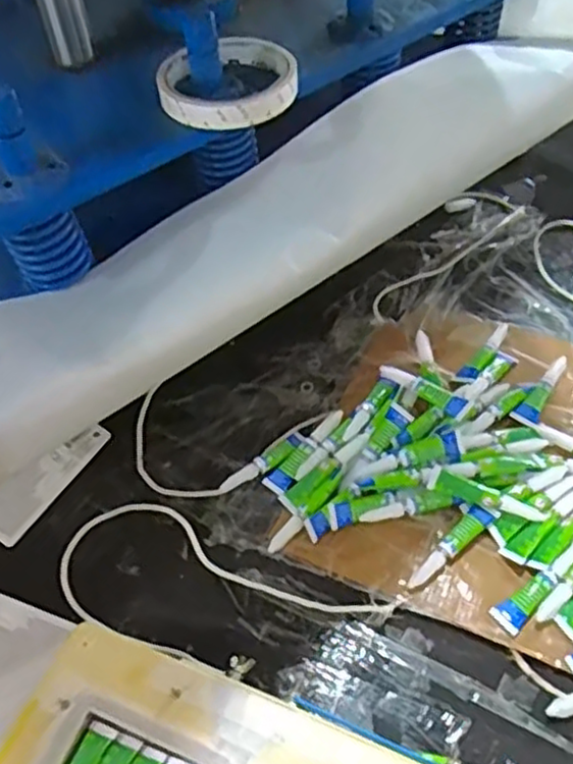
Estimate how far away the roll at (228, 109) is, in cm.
47.5
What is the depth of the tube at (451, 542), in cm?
50.0
